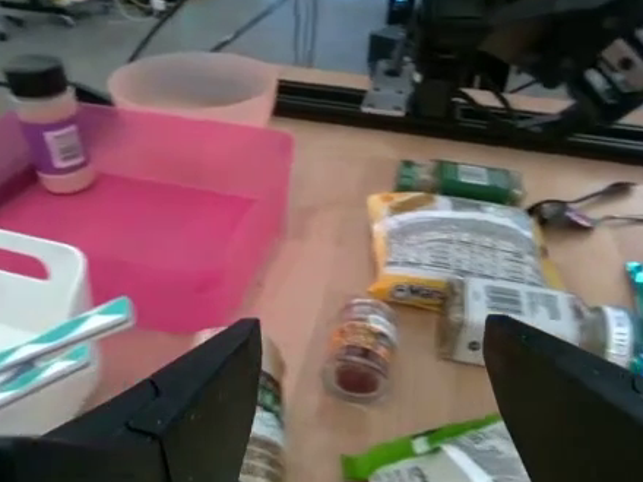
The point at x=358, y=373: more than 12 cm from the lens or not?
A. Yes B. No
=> A. Yes
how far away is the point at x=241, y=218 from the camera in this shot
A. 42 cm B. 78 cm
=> A. 42 cm
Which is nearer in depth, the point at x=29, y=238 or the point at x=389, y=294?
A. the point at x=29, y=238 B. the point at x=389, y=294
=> A. the point at x=29, y=238
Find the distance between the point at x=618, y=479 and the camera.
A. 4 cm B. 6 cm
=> B. 6 cm
